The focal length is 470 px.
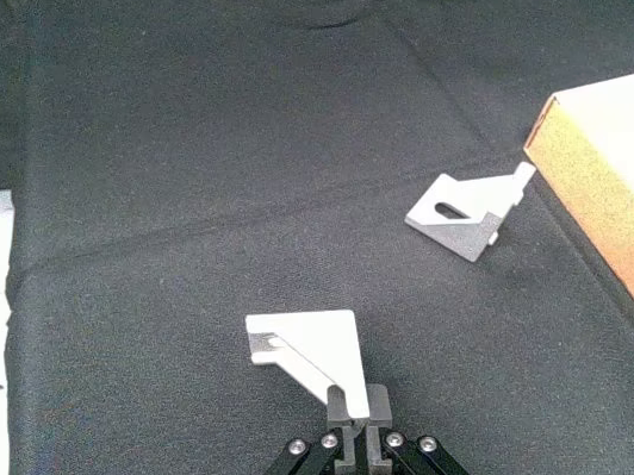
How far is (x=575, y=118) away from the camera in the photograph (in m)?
0.227

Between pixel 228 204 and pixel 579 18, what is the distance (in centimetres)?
29.7

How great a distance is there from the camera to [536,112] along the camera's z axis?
0.935 feet

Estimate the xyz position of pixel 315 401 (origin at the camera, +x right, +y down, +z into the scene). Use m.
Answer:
(-0.001, 0.066, 0.189)

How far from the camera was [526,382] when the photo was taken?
0.642 ft

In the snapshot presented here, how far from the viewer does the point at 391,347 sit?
7.96 inches

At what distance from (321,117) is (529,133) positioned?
123 millimetres

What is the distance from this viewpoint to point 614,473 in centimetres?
17.8

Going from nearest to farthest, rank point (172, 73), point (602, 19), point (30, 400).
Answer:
point (30, 400), point (172, 73), point (602, 19)

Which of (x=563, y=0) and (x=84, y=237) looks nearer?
(x=84, y=237)

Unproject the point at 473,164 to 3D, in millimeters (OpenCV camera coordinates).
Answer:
(87, -40, 259)

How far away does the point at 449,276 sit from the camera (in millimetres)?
221

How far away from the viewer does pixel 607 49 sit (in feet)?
1.059

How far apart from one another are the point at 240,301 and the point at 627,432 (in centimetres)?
16.9

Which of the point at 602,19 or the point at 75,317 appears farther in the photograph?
the point at 602,19

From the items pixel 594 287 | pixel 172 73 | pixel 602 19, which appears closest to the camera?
pixel 594 287

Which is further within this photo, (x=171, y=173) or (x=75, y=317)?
(x=171, y=173)

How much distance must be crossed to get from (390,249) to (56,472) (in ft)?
0.541

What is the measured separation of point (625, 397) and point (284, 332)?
5.81 inches

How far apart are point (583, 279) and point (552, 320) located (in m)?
0.030

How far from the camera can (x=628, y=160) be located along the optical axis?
264mm

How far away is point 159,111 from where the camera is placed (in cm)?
27.3

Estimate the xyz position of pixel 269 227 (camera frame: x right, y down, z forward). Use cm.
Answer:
(-2.3, -0.5, 23.3)
